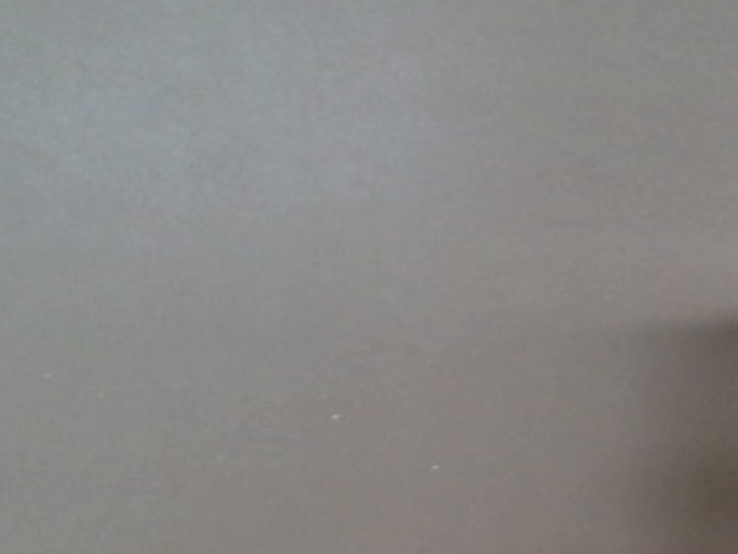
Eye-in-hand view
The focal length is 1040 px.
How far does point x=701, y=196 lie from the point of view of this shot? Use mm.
577 millimetres
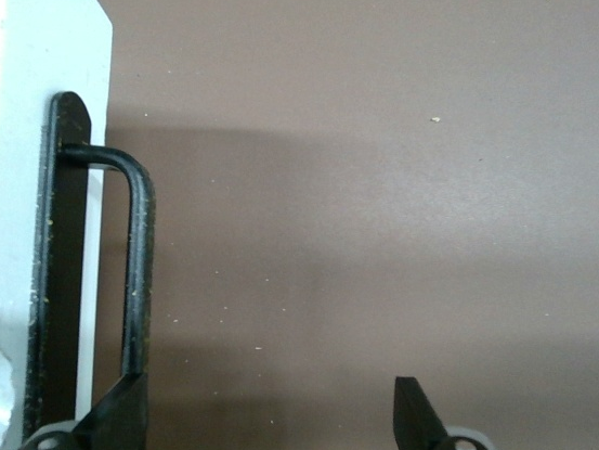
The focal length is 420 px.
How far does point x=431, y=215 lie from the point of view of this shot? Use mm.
313 millimetres
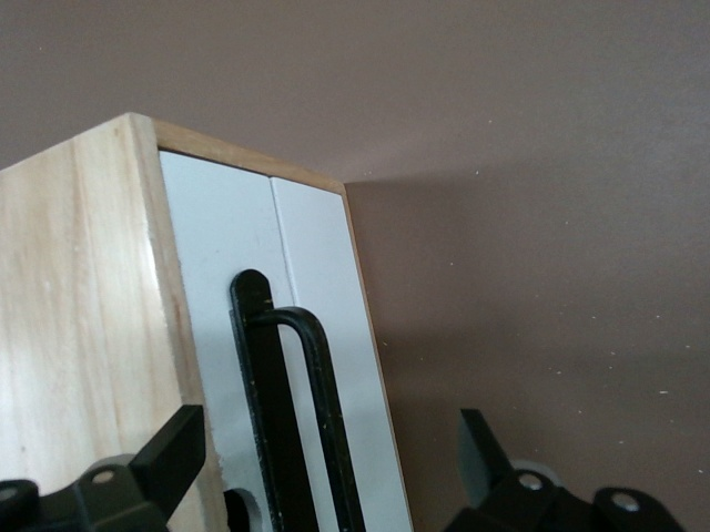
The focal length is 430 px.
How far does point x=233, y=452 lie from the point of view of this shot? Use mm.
177 millimetres
